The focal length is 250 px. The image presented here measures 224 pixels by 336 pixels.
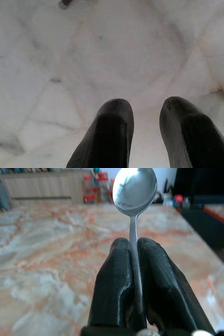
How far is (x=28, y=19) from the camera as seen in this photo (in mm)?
828

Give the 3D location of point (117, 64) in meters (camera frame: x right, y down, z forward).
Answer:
(0.016, -0.057, 0.718)

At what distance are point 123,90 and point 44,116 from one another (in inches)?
10.06

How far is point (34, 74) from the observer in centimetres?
78.4

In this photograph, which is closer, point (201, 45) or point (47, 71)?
point (201, 45)

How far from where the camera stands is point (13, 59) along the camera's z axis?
0.819 metres

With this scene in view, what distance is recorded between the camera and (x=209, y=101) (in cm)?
64.9

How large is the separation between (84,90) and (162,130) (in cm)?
64.6

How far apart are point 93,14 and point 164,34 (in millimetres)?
227

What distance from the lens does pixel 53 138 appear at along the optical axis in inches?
29.26

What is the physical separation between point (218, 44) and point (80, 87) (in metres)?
0.416

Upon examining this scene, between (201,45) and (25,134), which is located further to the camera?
(25,134)

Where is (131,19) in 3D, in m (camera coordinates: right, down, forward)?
(0.059, -0.192, 0.722)

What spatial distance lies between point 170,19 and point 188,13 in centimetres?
5.3

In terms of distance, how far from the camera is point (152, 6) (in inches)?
28.03

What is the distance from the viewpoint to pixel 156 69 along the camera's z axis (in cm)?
69.1

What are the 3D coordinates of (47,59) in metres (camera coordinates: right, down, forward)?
(-0.200, -0.077, 0.777)

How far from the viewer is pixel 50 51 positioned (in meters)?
0.780

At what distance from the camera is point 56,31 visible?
0.785 meters

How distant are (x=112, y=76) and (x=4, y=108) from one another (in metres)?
0.366
